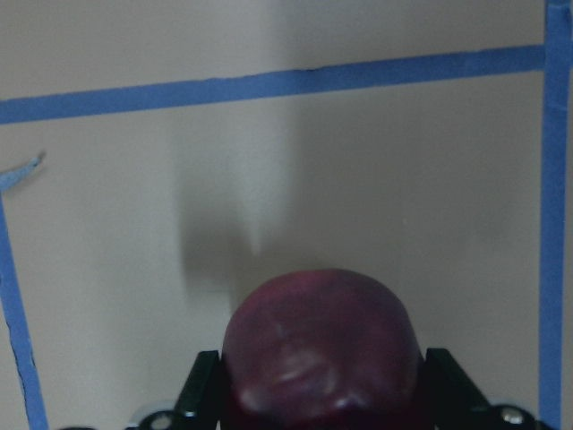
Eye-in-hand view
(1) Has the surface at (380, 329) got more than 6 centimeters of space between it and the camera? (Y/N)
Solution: Y
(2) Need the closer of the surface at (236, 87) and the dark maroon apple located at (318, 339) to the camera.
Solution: the dark maroon apple located at (318, 339)
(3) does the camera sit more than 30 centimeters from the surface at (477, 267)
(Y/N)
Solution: N
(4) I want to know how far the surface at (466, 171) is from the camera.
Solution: 16.8 centimeters
